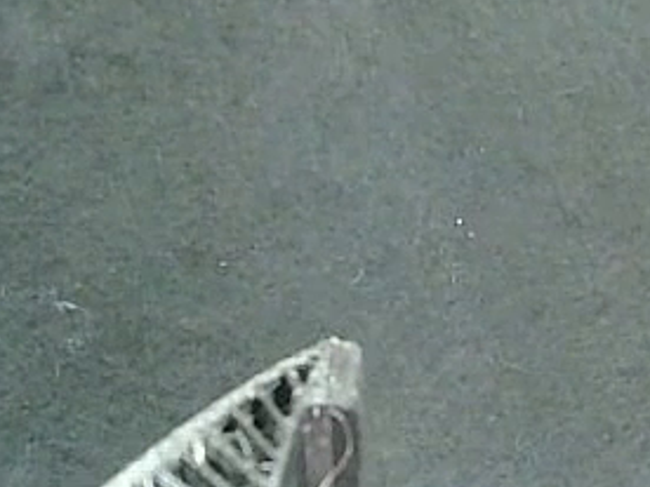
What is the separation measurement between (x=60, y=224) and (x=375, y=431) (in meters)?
0.090

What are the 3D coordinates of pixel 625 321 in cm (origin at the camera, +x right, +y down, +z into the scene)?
(7.5, 1.9, 26.3)

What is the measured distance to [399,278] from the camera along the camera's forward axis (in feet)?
0.860

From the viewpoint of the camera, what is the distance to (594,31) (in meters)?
0.292

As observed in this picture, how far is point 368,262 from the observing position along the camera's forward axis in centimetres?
26.3

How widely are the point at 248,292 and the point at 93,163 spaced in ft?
0.164

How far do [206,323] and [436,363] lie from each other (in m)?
0.056

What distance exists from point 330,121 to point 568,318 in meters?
0.078

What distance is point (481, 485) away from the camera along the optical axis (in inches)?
9.71

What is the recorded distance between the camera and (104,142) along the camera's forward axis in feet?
0.877

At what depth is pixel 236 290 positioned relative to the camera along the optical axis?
10.15 inches

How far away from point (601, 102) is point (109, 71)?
13.0 centimetres

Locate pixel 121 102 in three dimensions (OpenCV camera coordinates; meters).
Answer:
(-0.051, -0.036, 0.271)

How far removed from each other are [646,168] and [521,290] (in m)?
0.050

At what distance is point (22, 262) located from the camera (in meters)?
0.256

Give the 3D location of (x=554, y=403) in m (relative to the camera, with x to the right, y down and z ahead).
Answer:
(0.055, 0.038, 0.255)

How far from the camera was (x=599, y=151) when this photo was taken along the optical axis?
10.98 inches

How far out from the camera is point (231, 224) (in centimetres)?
26.3
